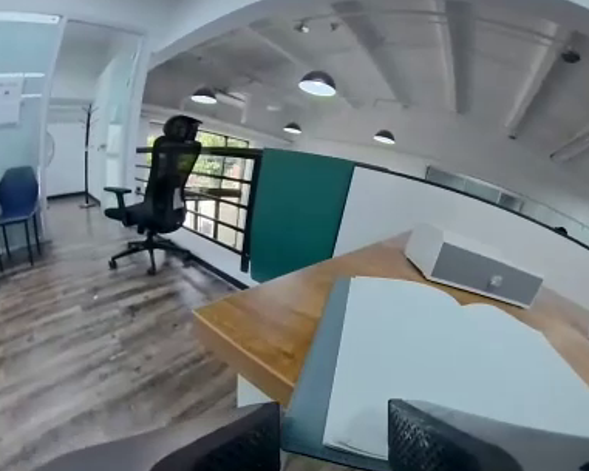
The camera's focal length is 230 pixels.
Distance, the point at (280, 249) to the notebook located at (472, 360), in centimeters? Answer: 139.3 centimeters
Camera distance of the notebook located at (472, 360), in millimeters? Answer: 111 millimeters
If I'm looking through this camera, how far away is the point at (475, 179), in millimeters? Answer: 4343 millimeters
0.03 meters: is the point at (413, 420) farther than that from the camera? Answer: yes
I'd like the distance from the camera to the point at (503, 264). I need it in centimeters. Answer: 29.5 centimeters
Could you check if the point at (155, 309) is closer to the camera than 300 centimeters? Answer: yes
